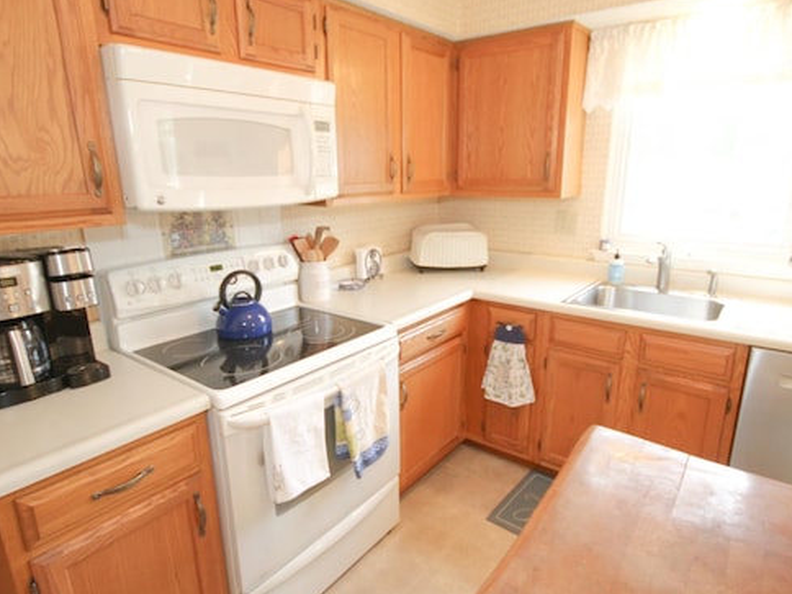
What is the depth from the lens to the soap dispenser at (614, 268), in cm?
248.4
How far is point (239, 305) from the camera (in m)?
1.698
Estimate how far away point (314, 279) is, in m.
2.172
